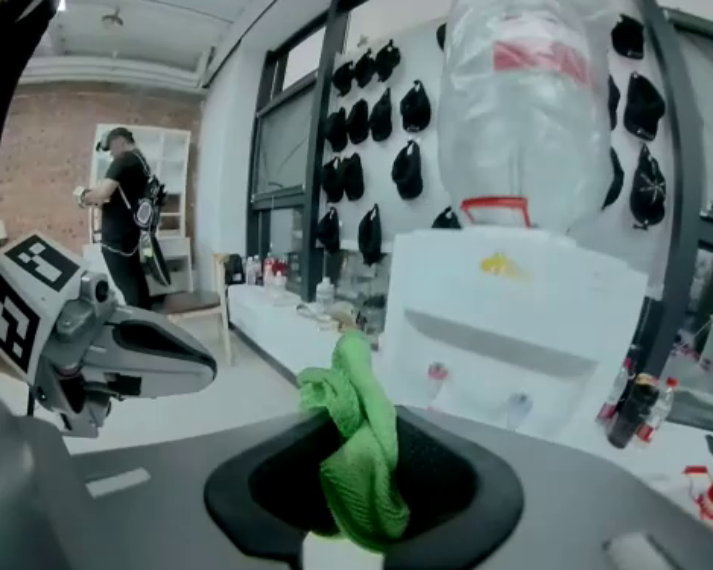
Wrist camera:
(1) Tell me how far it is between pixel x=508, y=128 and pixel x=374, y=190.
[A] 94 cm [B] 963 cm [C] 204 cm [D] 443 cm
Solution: [A]
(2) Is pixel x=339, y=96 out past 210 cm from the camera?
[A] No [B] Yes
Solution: [A]
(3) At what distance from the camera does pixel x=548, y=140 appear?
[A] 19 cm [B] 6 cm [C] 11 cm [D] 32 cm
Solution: [A]
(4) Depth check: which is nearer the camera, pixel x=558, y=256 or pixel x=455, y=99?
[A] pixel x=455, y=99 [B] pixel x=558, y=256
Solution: [B]
